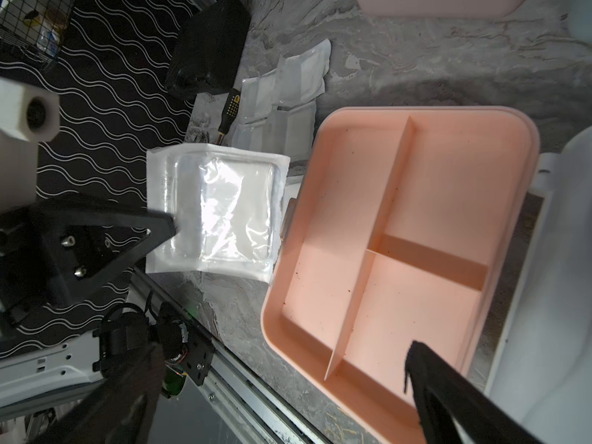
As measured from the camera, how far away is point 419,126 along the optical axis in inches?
8.11

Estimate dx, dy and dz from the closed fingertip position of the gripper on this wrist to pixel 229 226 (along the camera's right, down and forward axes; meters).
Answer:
(-0.047, -0.046, 0.086)

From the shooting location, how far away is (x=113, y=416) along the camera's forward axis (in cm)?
6.9

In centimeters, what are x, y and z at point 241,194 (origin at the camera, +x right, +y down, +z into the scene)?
(-4.0, -1.9, 17.8)

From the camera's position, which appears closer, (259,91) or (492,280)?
(492,280)

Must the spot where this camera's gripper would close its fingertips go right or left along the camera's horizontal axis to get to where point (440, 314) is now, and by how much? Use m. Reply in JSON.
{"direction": "right", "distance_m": 0.105}

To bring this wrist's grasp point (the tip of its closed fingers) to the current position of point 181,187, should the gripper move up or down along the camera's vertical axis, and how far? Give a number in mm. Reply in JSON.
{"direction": "up", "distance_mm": 72}

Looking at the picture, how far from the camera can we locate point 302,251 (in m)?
0.26

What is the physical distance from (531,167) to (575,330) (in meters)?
0.10

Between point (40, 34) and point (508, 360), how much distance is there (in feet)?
2.29

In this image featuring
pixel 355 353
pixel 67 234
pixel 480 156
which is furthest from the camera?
pixel 355 353

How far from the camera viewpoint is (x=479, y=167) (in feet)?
0.59

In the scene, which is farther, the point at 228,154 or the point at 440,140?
the point at 440,140

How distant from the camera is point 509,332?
16.8 centimetres

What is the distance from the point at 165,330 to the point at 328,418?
0.33 m

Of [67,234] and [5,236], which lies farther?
[67,234]

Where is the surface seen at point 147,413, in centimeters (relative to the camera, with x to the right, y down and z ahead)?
(-5.1, 6.1, 8.5)

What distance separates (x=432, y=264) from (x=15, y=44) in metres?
0.66

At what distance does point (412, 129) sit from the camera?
20.8cm

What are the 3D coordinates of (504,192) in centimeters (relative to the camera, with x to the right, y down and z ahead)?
(13.8, -1.9, 17.0)

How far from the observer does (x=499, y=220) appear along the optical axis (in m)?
0.17

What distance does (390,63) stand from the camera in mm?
354

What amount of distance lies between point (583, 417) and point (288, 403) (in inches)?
11.79

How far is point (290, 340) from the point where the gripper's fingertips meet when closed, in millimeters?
155

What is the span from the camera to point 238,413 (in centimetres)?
39.1

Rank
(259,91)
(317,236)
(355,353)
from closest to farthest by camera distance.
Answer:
(355,353) < (317,236) < (259,91)

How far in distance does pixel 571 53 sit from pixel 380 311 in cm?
30.1
